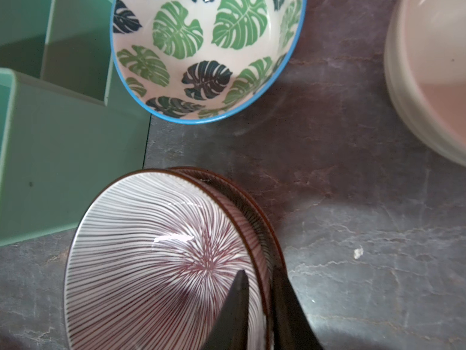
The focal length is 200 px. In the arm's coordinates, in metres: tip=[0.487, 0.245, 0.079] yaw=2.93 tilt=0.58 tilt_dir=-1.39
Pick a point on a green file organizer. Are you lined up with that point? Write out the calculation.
Green file organizer: at (62, 125)
Going straight down, the gripper lands at: (277, 242)
Offset right in the picture ≈ -0.117 m
Offset up in the picture ≈ 0.073 m
Picture right, in the arm's axes = (cos(yaw), sin(yaw)) = (cos(2.93), sin(2.93)) = (-0.978, 0.210)
Picture up, in the arm's axes = (-sin(yaw), cos(yaw)) = (-0.210, -0.978)
Move = offset right × picture right + offset up × picture up = -0.117 × (-0.978, 0.210) + 0.073 × (-0.210, -0.978) = (0.099, -0.096) m
New position = tip + move = (0.487, 0.245) + (0.099, -0.096) = (0.586, 0.149) m
Distance to move = √(0.099² + (-0.096)²) = 0.138 m
Lined up (within 0.02 m)? 0.138 ≥ 0.02, so no
